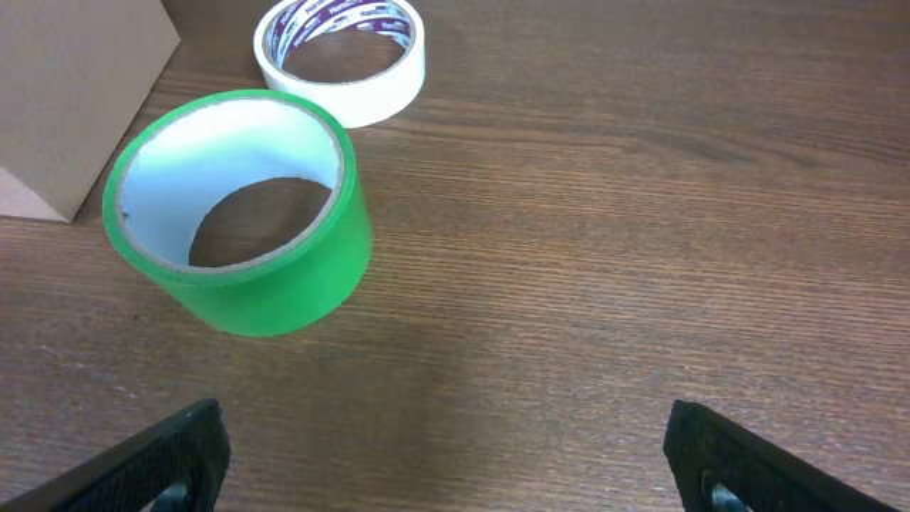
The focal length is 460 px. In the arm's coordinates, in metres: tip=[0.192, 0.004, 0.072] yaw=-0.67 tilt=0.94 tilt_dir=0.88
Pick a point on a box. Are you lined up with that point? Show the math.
Box: pixel (87, 49)
Where the gripper would land if lowered vertically: (443, 463)
Offset right in the image ≈ -0.166 m
Offset up in the image ≈ 0.166 m
Image right, in the arm's axes = (cos(yaw), sin(yaw)) = (cos(-0.67), sin(-0.67)) = (0.784, -0.621)
Image up, in the arm's axes = (-sin(yaw), cos(yaw)) = (0.621, 0.784)
Move = offset right × image right + offset up × image up = -0.166 × (0.784, -0.621) + 0.166 × (0.621, 0.784) = (-0.027, 0.233) m
Target = tip + move = (0.192, 0.004) + (-0.027, 0.233) = (0.165, 0.237) m
Length of the move = √((-0.027)² + 0.233²) = 0.235 m
Lined up (within 0.02 m)? 0.235 ≥ 0.02, so no
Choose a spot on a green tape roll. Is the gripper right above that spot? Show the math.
Green tape roll: pixel (245, 137)
Where the gripper would land if lowered vertically: (443, 463)
Offset right in the image ≈ -0.090 m
Offset up in the image ≈ 0.126 m
Image right, in the arm's axes = (cos(yaw), sin(yaw)) = (cos(-0.67), sin(-0.67)) = (0.784, -0.621)
Image up, in the arm's axes = (-sin(yaw), cos(yaw)) = (0.621, 0.784)
Move = offset right × image right + offset up × image up = -0.090 × (0.784, -0.621) + 0.126 × (0.621, 0.784) = (0.008, 0.155) m
Target = tip + move = (0.192, 0.004) + (0.008, 0.155) = (0.200, 0.159) m
Length of the move = √(0.008² + 0.155²) = 0.155 m
Lined up (within 0.02 m)? 0.155 ≥ 0.02, so no
